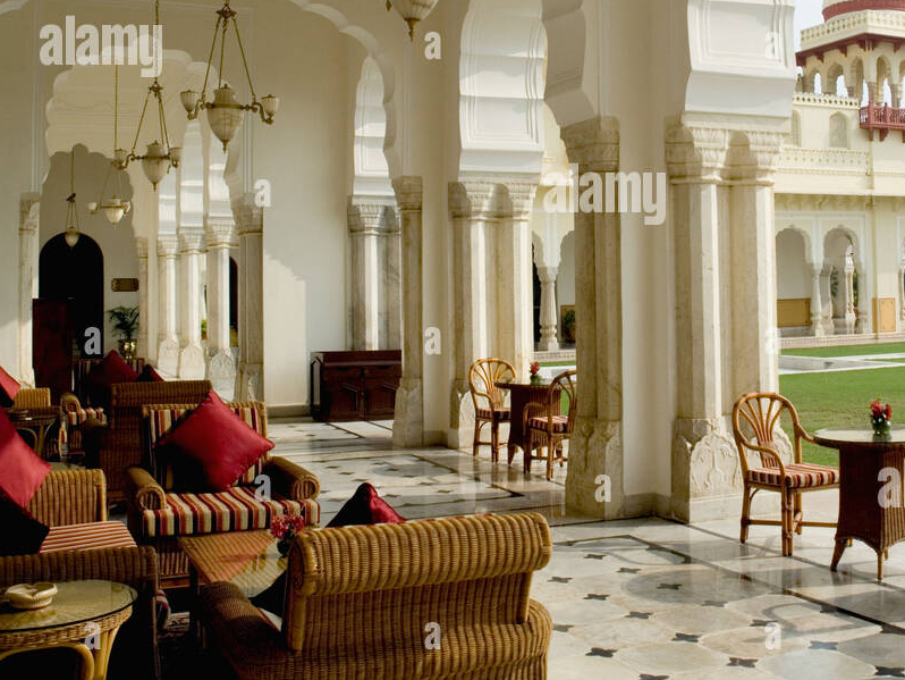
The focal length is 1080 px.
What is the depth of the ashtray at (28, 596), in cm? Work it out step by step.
Endpoints: (4, 595), (58, 591)
True size ≈ 16.5 cm
Size in pixels = √((58 - 4)² + (595 - 591)²) = 54 px
Depth = focal length × true size / size in pixels = 1080 × 16.5 / 54 = 330.0 cm
